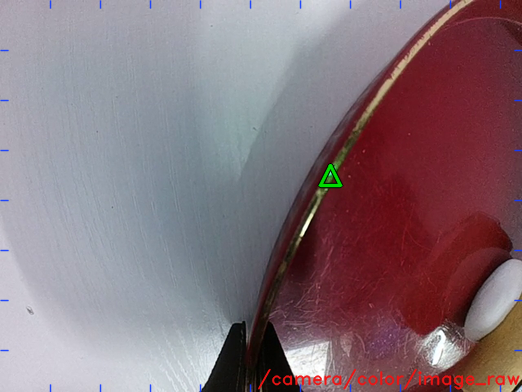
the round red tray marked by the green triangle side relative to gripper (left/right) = right
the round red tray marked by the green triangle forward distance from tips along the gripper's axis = 0.9 cm
